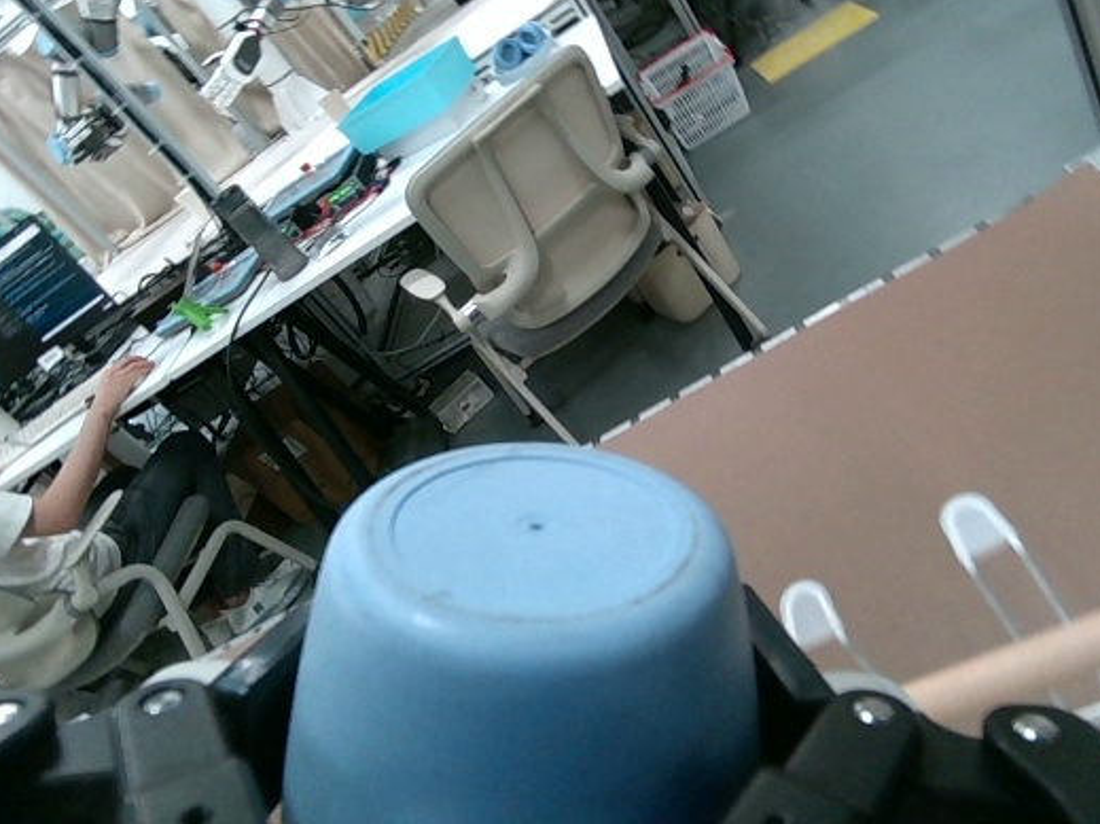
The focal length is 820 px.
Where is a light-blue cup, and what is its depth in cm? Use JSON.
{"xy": [528, 645], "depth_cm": 9.3}
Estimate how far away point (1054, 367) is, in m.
0.496
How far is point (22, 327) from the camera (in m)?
2.250
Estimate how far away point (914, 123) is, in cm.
231.8
